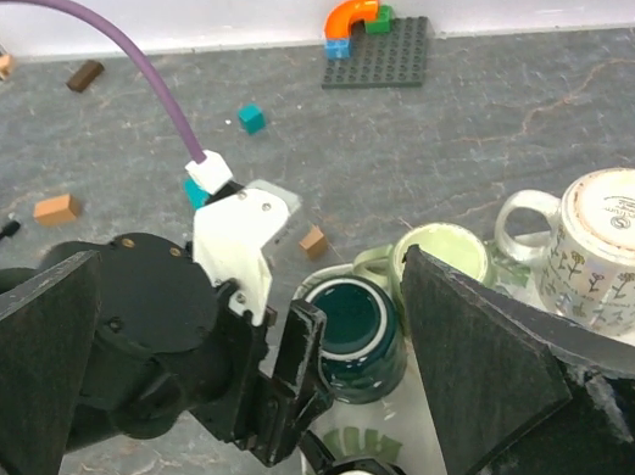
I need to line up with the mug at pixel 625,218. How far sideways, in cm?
About 26.4 cm right.
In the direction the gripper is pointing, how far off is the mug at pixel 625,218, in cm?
It's 14.4 cm.
